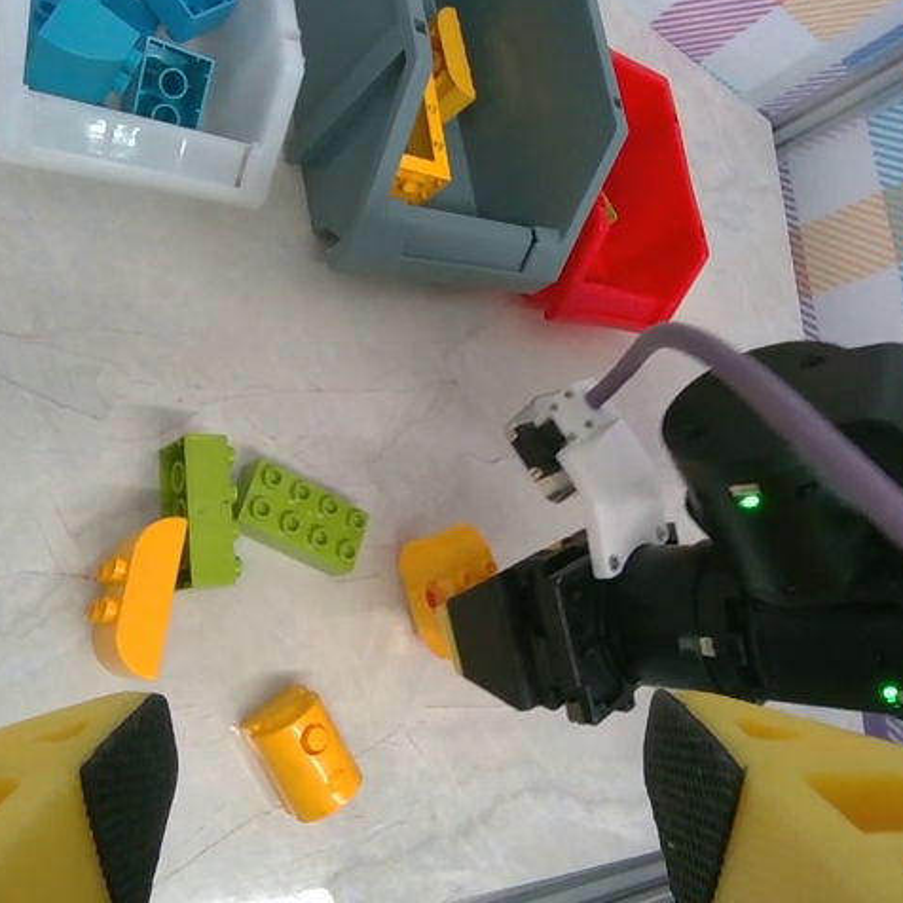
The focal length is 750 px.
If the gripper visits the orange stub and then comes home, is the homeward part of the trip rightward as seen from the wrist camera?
Yes
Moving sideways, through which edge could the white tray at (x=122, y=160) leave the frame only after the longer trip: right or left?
Right
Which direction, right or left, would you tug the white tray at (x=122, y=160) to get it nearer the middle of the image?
Right
